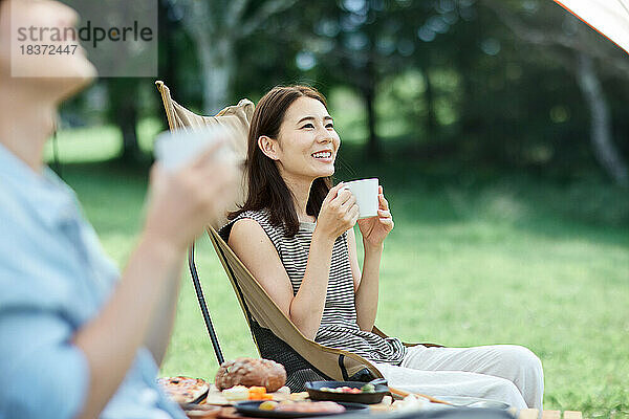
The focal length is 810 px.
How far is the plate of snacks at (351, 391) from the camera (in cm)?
201.2
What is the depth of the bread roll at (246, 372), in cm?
209.8
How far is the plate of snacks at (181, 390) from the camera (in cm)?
207.6
